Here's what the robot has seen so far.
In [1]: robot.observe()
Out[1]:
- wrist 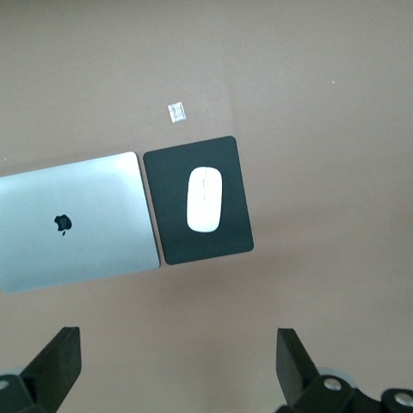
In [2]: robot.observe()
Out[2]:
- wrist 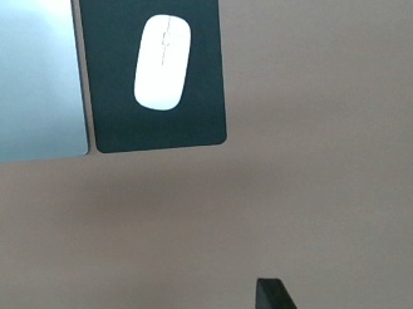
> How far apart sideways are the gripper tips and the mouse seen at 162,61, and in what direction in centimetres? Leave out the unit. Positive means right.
3.1
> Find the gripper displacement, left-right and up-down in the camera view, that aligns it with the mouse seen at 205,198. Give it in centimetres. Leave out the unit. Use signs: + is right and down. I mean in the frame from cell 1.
[1.8, -4.6]
